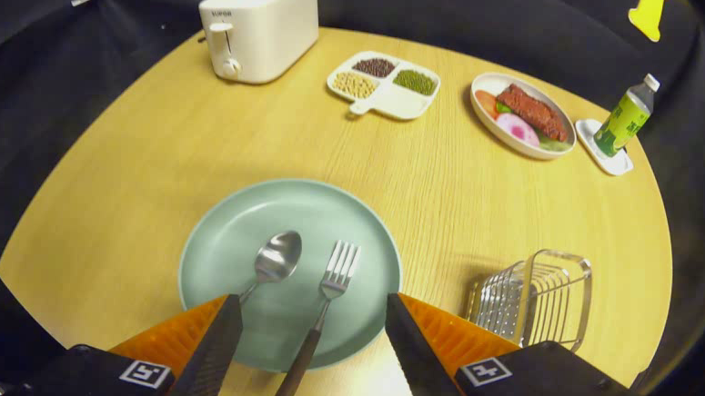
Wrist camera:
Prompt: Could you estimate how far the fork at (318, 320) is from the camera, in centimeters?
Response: The distance between the lens and the fork at (318, 320) is 22.8 cm.

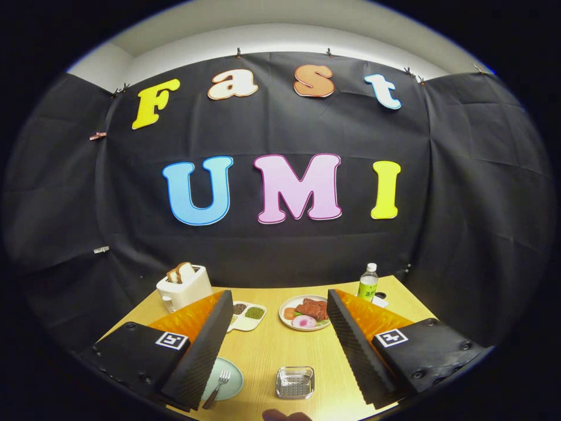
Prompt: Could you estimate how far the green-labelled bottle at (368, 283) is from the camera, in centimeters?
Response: The distance between the lens and the green-labelled bottle at (368, 283) is 50.2 cm.

